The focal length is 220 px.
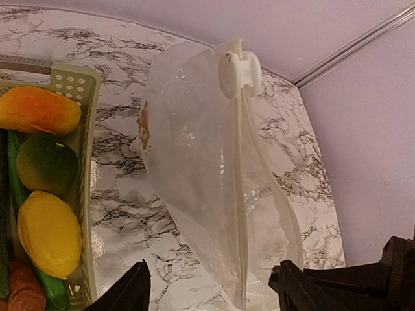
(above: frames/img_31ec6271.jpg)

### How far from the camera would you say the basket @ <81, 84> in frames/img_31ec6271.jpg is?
225 millimetres

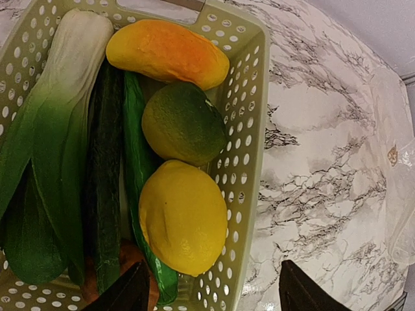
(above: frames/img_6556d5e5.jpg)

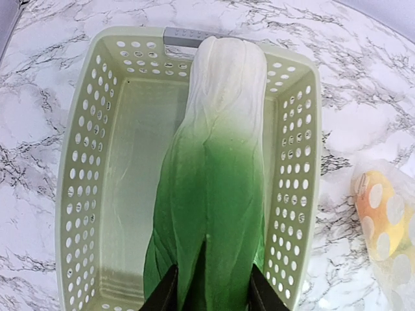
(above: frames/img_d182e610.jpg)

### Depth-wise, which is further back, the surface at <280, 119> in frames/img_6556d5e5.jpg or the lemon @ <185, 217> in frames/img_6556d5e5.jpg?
the surface at <280, 119> in frames/img_6556d5e5.jpg

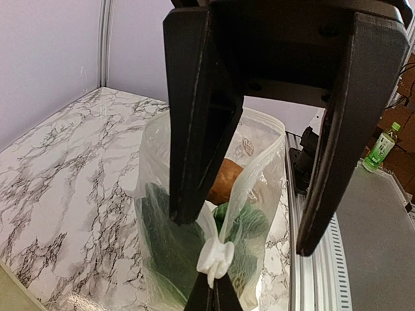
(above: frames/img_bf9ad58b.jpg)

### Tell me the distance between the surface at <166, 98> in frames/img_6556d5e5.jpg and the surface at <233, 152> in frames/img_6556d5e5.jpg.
71 millimetres

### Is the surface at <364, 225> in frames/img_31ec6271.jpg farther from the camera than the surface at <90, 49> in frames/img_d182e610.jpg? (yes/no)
yes

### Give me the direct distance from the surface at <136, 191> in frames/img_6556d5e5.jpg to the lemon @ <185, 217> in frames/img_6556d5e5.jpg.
60 millimetres

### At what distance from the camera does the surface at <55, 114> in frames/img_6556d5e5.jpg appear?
124 millimetres

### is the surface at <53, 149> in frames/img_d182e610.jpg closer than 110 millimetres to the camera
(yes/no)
no

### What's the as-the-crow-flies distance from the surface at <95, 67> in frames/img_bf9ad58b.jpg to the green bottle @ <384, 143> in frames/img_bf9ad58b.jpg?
1100 millimetres

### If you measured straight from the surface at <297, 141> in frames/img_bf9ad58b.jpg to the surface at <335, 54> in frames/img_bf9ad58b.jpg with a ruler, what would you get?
698 millimetres

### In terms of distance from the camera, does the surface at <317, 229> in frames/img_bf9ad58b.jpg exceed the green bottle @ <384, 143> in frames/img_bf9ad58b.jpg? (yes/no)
no

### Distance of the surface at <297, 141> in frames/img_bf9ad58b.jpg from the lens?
720 millimetres

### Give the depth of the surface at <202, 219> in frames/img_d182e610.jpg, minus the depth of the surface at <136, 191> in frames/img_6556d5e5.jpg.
-94 millimetres

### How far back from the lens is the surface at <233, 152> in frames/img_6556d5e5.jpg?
185 millimetres

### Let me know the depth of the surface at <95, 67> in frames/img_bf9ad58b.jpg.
708 millimetres

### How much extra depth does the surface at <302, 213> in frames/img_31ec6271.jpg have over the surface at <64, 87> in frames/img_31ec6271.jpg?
270 millimetres

